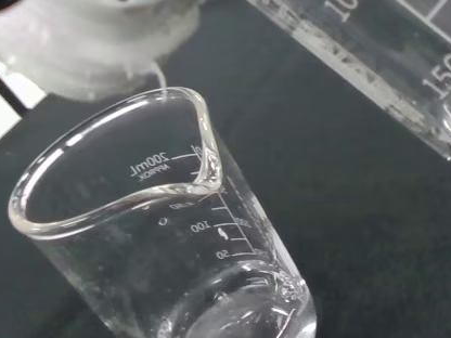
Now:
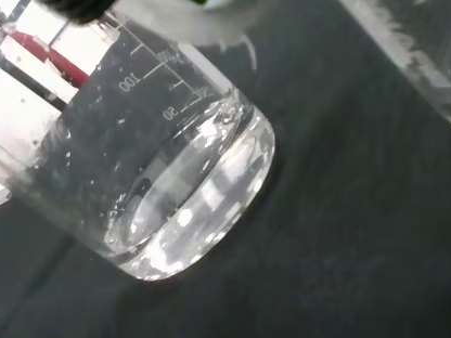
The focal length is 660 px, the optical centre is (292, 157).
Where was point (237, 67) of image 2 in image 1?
[263, 193]
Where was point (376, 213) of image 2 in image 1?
out of view
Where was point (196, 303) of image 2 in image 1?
out of view
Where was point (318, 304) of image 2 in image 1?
out of view
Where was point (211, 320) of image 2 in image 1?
out of view
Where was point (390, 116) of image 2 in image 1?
out of view
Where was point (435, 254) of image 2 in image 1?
out of view
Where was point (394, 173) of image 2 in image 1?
out of view
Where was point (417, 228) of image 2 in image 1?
out of view
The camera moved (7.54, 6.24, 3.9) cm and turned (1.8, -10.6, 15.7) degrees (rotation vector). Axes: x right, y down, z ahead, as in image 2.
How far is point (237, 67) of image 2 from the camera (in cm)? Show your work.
Same point in image 1: (263, 193)
Lens distortion: small
Without the rotation = (263, 193) rotated by (-1.8, 10.6, -15.7) degrees = (398, 204)
Shift in x = 398 - 237 = 161 px
Pixels from centre = 398 - 292 = 106 px
Depth = (focal length * move right - pixels from centre * move ahead) / shift = (660 * 7.54 - 106 * 3.9) / 161 = (4976.4 - 413.4) / 161 = 4563 / 161 = 28.3 cm
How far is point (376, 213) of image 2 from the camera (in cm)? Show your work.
Same point in image 1: out of view, so can't triangulate
Depth ≈ 14.1 cm
